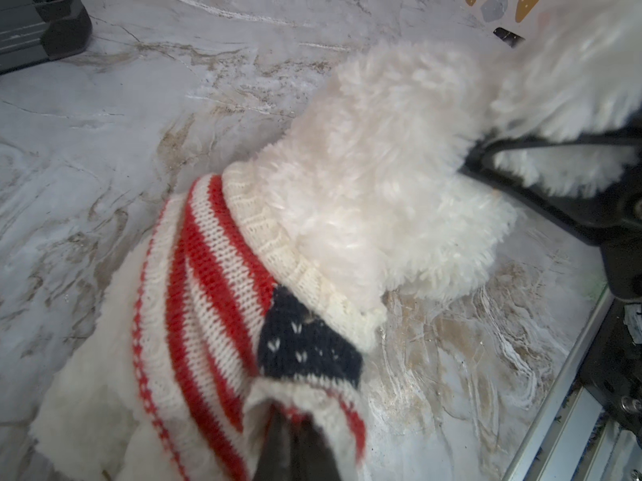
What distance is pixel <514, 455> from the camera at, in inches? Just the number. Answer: 8.9
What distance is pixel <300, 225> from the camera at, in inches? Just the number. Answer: 3.7
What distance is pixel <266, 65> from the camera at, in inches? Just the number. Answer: 12.5
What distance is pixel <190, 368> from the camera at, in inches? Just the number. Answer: 3.3
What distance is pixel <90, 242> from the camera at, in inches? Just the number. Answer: 7.8
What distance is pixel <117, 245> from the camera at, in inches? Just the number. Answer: 8.0
